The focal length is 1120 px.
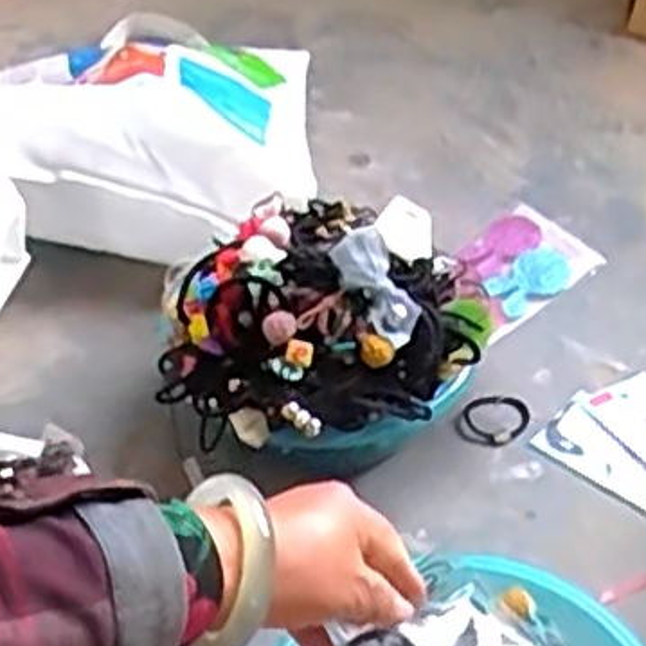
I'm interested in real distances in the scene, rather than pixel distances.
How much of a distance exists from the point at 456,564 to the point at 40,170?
444mm

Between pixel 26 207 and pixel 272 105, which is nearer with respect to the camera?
pixel 26 207

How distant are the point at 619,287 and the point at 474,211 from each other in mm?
162

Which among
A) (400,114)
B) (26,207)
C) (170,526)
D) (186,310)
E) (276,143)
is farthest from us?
(400,114)

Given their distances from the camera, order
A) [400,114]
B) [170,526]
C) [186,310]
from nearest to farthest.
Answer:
[170,526] → [186,310] → [400,114]

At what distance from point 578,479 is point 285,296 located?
10.32 inches

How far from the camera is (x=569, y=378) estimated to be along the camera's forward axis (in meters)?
0.878

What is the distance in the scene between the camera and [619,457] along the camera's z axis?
0.815 m

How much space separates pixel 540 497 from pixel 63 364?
386 millimetres

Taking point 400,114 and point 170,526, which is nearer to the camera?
point 170,526

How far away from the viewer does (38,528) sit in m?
0.394

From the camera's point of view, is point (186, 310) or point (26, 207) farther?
point (26, 207)

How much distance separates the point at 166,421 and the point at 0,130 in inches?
10.42

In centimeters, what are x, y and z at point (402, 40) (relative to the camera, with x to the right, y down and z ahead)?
(8.9, -31.2, 127.3)

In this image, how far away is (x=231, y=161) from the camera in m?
0.896

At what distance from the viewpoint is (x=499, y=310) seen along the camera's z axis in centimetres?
78.8

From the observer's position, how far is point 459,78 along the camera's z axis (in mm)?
1207

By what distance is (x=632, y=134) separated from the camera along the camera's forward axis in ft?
3.824

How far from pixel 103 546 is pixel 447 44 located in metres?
0.991

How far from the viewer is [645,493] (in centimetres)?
79.2

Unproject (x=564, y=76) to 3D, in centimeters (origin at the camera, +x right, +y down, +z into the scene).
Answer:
(26.3, -26.6, 123.0)

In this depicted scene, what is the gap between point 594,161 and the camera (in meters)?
1.114

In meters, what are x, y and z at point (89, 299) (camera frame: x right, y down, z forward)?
(-0.188, -0.018, 0.917)
